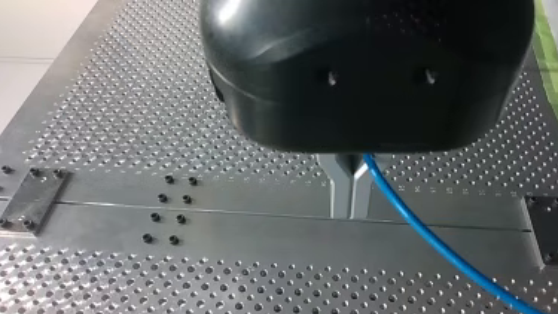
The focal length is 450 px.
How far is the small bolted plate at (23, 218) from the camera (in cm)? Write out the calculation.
Physical size ≈ 9.8 cm
Edge pixels: (11, 237), (53, 170)
Apparent size = √((53 − 11)² + (237 − 170)²) = 79 px
Distance from the camera = focal length × physical size / apparent size = 450 × 9.8 / 79 = 55.8 cm
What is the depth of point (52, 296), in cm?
47.4
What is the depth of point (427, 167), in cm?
59.9
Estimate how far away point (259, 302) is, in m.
0.473
